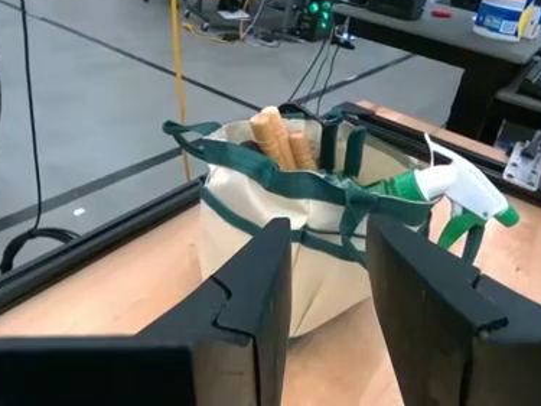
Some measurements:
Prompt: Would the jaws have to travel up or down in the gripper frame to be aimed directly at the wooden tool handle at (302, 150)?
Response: Go down.

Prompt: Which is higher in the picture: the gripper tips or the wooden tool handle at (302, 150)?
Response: In the picture, the wooden tool handle at (302, 150) appears higher than the gripper tips.

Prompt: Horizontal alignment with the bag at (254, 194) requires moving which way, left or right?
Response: The answer is left.

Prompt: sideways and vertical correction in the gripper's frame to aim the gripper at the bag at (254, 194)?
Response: Move 3.0 centimetres left and 8.7 centimetres down.

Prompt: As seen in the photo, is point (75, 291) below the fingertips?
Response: Yes.

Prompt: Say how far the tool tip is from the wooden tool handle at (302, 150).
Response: Approximately 30.5 centimetres.

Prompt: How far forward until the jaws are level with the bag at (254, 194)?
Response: 20.4 centimetres forward.

